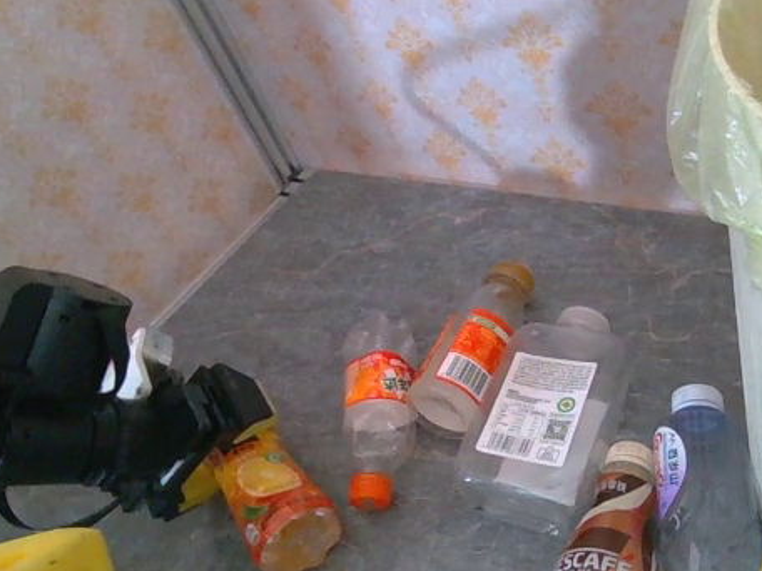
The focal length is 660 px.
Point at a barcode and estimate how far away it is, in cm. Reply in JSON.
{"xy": [463, 369], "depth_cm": 46.7}
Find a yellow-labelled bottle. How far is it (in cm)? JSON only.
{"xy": [284, 515], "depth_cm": 43.0}
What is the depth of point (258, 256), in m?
0.767
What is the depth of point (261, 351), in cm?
64.6
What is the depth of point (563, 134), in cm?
61.7
